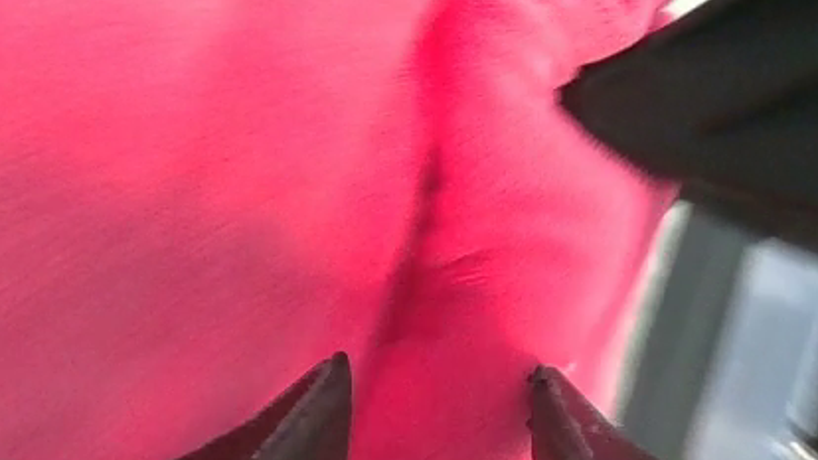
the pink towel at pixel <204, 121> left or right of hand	Left
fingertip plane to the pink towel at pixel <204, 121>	2.3 cm
